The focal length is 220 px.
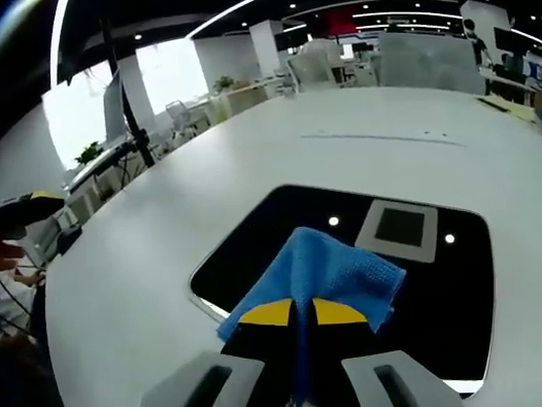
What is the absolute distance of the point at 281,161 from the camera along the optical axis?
1.076ft

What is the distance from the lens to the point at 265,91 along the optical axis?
384.6cm

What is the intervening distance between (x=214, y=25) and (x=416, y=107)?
224.68 inches

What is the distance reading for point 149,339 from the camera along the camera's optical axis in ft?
0.44

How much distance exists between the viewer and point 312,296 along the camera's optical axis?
0.11 meters

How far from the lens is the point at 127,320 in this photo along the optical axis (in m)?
0.15

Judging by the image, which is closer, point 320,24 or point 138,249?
point 138,249

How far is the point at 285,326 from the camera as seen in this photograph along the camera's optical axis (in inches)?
3.16

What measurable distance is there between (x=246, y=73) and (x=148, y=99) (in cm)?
281.7

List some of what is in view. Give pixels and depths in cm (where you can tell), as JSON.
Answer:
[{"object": "glossy dark mirror", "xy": [433, 305]}, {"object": "white table", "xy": [196, 208], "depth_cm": 28.5}]

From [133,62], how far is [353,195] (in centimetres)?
530.8

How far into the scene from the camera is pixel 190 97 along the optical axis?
14.398 feet

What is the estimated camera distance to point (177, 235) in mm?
247

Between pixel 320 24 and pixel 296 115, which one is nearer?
pixel 296 115

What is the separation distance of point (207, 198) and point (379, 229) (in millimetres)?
228

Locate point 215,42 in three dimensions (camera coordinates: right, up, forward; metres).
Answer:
(-1.559, 4.205, 4.453)

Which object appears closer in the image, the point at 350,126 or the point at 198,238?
the point at 198,238

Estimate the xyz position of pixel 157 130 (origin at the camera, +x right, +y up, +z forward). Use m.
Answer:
(-2.483, 1.556, 4.048)
